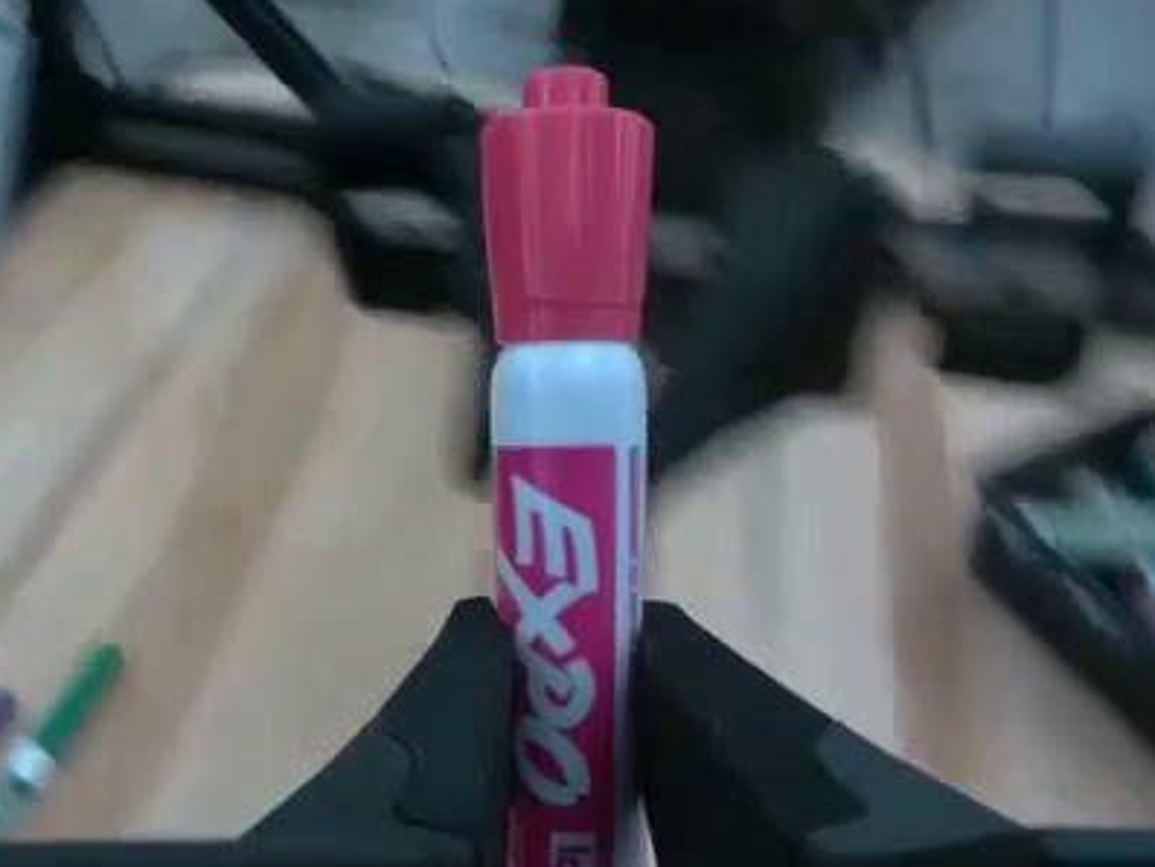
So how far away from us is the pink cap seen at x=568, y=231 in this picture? About 9.1 centimetres
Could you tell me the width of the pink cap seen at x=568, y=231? About 1.6 centimetres
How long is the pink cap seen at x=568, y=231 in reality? About 2.8 centimetres
